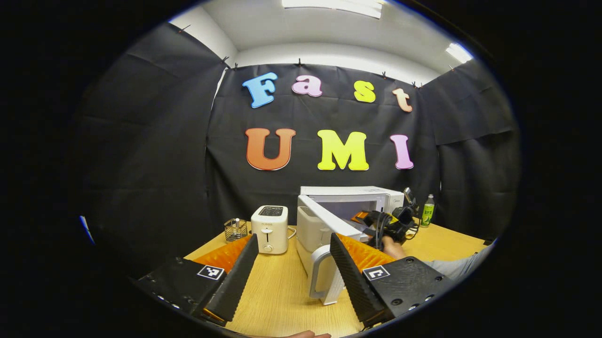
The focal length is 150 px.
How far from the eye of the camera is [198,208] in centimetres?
69.2

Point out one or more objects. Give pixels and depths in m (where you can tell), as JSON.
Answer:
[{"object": "small wire basket", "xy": [233, 228]}, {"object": "white toaster", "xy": [269, 227], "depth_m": 0.421}, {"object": "door handle", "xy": [319, 277]}, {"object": "microwave", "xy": [352, 193], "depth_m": 0.505}]

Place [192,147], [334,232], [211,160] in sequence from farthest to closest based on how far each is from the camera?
[211,160] > [192,147] > [334,232]

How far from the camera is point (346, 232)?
174 mm

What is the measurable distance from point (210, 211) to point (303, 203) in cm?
69.7

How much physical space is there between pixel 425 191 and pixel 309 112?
1135 millimetres

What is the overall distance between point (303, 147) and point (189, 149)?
65.9cm

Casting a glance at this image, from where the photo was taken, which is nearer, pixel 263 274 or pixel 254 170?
pixel 263 274

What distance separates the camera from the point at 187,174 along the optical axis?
0.636m

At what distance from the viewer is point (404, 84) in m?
0.924

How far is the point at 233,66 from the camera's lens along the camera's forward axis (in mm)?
858

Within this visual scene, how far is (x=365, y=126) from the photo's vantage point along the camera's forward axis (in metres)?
0.909

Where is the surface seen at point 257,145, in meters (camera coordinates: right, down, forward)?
(-0.241, -0.174, 0.854)

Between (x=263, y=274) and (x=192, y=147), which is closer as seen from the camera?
(x=263, y=274)

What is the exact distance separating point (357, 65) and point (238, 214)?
161.3 centimetres

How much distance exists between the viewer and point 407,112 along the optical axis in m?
0.902

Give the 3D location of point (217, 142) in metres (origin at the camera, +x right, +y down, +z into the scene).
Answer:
(-0.493, -0.199, 0.810)

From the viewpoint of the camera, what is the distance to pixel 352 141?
897 mm
